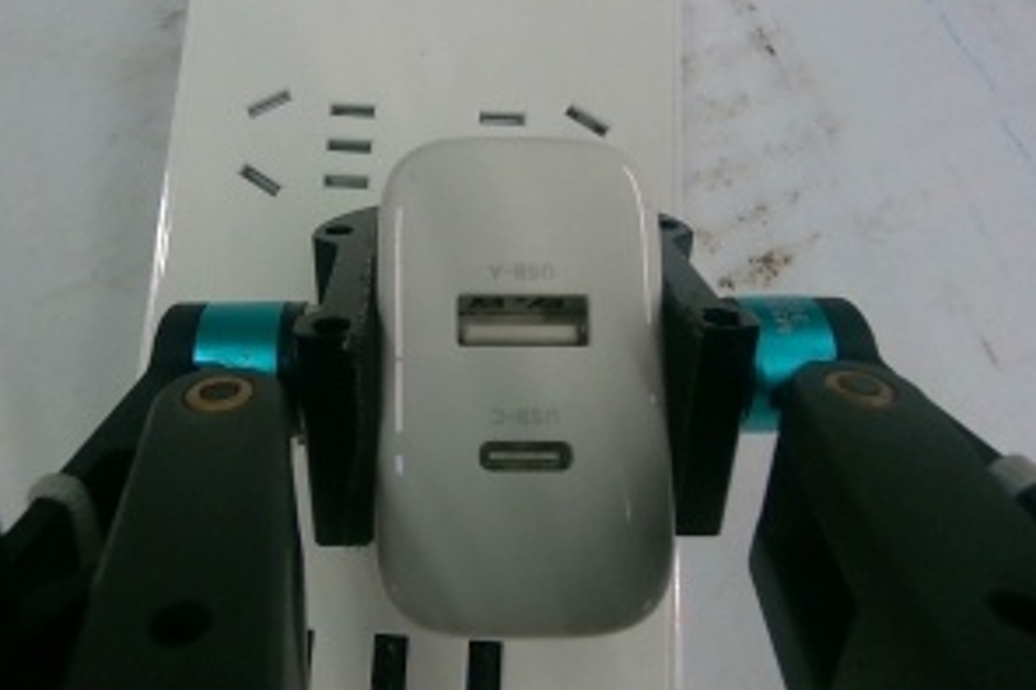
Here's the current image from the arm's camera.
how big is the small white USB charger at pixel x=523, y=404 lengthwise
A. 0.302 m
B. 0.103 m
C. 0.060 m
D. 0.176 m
C
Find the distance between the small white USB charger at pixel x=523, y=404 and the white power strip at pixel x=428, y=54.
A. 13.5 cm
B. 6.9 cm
B
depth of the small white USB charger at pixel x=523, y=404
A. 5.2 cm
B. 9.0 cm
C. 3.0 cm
B
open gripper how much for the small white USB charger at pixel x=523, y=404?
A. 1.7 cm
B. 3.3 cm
B
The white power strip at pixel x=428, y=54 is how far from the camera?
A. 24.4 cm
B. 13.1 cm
B
